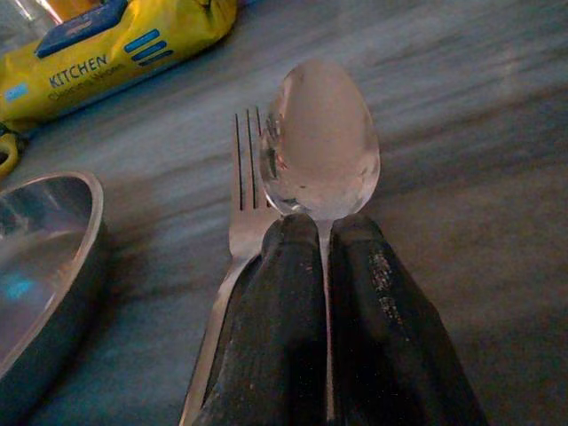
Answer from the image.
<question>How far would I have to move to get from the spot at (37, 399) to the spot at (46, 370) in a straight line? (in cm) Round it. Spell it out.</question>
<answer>One centimetre</answer>
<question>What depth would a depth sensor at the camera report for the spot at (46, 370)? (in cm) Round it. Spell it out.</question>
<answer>Twelve centimetres</answer>
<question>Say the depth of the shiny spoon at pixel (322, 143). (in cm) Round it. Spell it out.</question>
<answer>Thirteen centimetres</answer>
